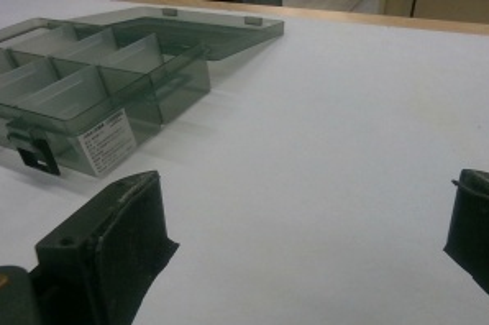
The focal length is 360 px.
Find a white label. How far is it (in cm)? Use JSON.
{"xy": [109, 143], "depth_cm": 21.2}
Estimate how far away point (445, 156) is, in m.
0.217
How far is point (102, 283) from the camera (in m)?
0.068
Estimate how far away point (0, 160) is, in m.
0.241
